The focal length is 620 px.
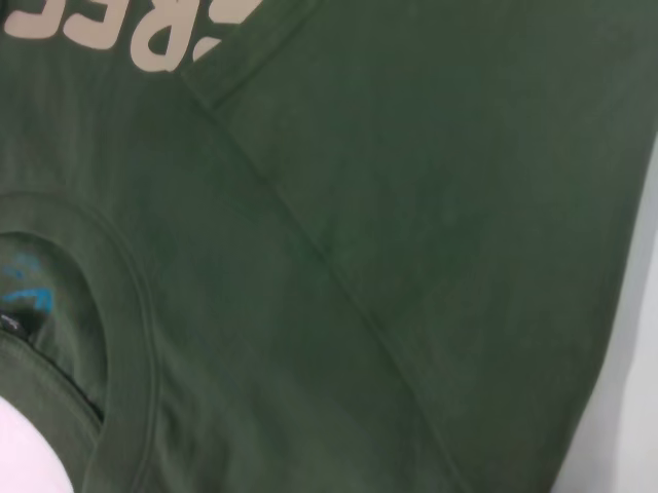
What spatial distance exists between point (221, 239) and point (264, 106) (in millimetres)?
59

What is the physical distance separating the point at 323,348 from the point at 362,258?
0.037 meters

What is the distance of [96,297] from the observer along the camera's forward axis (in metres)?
0.279

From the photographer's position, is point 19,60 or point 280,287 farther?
point 19,60

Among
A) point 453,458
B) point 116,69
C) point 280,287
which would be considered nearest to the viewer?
point 453,458

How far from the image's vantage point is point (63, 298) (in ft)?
0.939

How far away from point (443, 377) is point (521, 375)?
0.085ft

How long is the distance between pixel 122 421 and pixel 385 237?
0.137m

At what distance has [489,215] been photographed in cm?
21.8

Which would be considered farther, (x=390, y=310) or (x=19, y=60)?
(x=19, y=60)

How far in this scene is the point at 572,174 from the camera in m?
0.210

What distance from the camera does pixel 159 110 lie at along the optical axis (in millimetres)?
282

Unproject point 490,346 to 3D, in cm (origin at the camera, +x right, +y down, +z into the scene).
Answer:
(5.3, 3.3, 21.1)

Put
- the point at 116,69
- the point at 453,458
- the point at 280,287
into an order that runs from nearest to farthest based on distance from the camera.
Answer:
the point at 453,458, the point at 280,287, the point at 116,69

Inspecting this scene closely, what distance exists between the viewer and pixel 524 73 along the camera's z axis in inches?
8.72

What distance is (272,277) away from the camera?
247mm

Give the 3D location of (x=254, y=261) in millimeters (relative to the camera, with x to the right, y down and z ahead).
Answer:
(-32, 5, 251)

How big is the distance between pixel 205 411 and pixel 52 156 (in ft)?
0.482

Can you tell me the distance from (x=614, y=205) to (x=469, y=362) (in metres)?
0.070

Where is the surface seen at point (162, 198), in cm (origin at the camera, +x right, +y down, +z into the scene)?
(-7.5, -2.2, 27.3)

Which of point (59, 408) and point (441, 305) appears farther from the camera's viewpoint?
point (59, 408)

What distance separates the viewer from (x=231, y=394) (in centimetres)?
24.6

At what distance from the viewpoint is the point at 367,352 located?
0.228 metres
